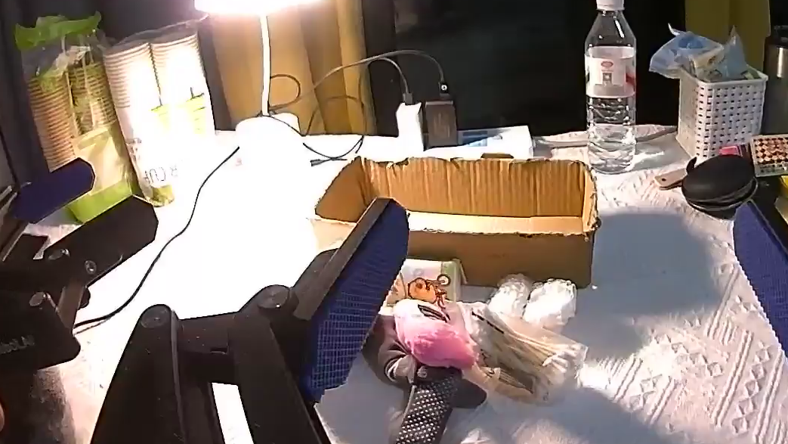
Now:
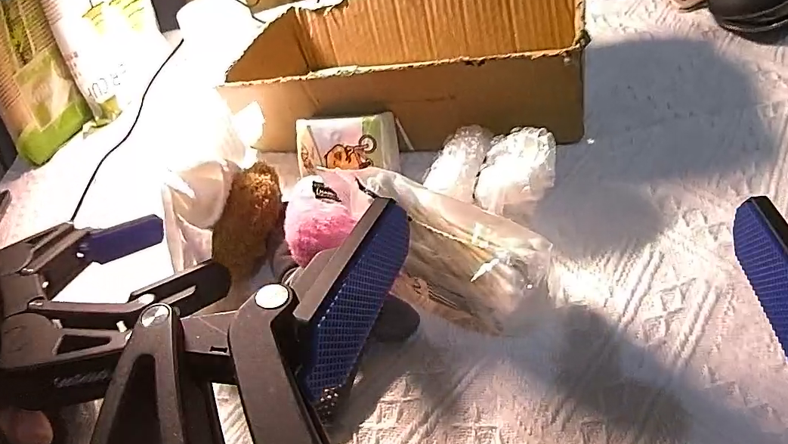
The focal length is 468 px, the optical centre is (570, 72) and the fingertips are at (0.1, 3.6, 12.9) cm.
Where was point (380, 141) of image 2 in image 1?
[452, 278]
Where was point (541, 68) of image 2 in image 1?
[569, 242]
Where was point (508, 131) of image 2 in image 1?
[545, 280]
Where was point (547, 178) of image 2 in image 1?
[571, 311]
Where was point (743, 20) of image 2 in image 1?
[707, 202]
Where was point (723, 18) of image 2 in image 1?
[692, 200]
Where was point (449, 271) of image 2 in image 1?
[526, 361]
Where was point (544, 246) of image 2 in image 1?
[582, 348]
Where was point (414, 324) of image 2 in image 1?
[482, 398]
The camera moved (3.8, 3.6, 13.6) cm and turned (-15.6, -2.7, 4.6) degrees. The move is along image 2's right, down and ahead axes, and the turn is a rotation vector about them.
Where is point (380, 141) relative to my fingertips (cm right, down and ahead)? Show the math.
Same point in image 1: (452, 278)
Lens distortion: large, but it mostly cancels out here
Corrected for the turn = (452, 278) rotated by (15.6, 2.7, -4.6) degrees = (494, 145)
Shift in x = 494 − 380 = 114 px
Pixels from centre = 494 − 570 = -76 px
Depth = (focal length × move right − pixels from centre × move ahead) ÷ shift = (468 × 3.8 − (-76) × 13.6) ÷ 114 = (1778.4 − (-1033.6)) ÷ 114 = 2812 ÷ 114 = 24.7 cm
Right of the camera ≈ -10.7 cm
Down from the camera ≈ 3.9 cm
Offset = (right, down, depth) − fingertips = (-10.7, 3.9, 24.7) − (0.1, 3.6, 12.9) = (-10.8, 0.3, 11.8) cm
Would the fingertips close on that exact spot? no
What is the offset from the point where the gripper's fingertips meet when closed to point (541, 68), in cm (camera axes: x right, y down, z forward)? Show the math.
Same point in image 1: (569, 242)
Lens distortion: small
Corrected for the turn = (569, 242) rotated by (15.6, 2.7, -4.6) degrees = (599, 107)
Shift in x = 599 − 541 = 58 px
Pixels from centre = 599 − 570 = 29 px
Depth = (focal length × move right − pixels from centre × move ahead) ÷ shift = (468 × 3.8 − 29 × 13.6) ÷ 58 = (1778.4 − 394.4) ÷ 58 = 1384 ÷ 58 = 23.9 cm
Right of the camera = (x − centre x) × depth ÷ focal length = (541 − 570) × 23.9 ÷ 468 = -1.5 cm
Down from the camera = (y − centre y) × depth ÷ focal length = (68 − 72) × 23.9 ÷ 468 = -0.2 cm
Offset = (right, down, depth) − fingertips = (-1.5, -0.2, 23.9) − (0.1, 3.6, 12.9) = (-1.6, -3.8, 11.0) cm
Would the fingertips close on that exact spot? no
